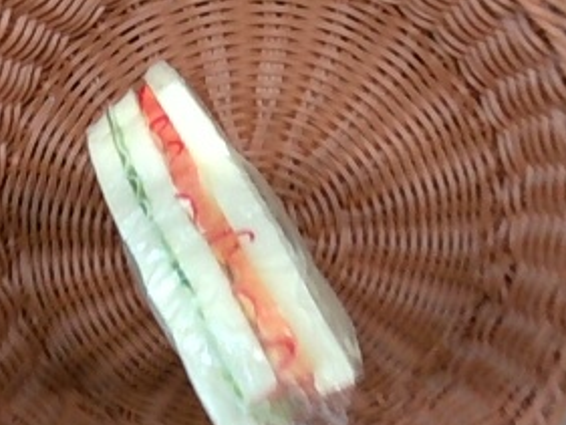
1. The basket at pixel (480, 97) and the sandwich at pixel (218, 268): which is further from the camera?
the basket
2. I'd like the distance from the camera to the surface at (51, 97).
328 millimeters
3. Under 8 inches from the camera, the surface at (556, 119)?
no
